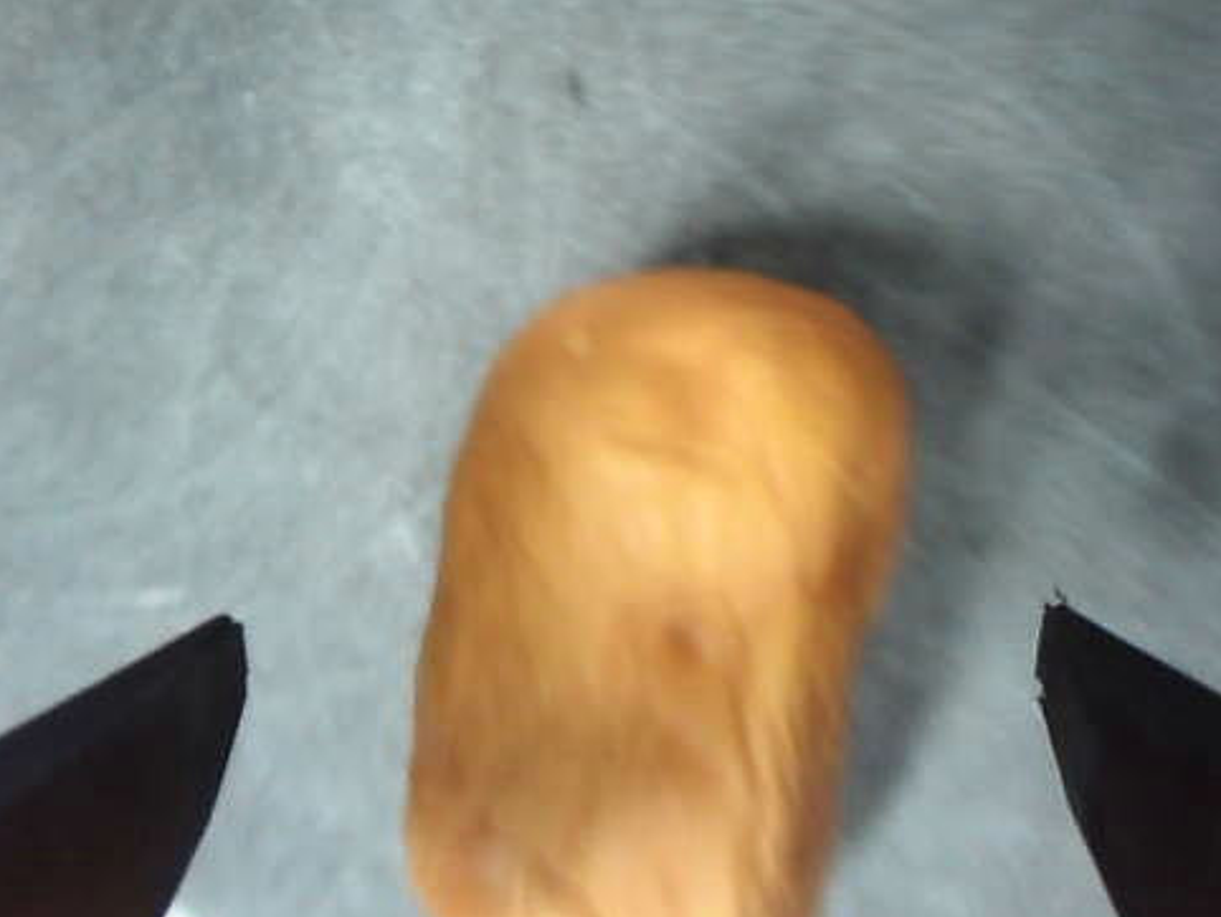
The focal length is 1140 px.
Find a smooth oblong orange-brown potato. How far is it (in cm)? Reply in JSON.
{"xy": [680, 495], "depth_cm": 10.6}
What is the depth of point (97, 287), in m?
0.168
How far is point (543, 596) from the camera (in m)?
0.109
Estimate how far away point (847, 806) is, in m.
0.159
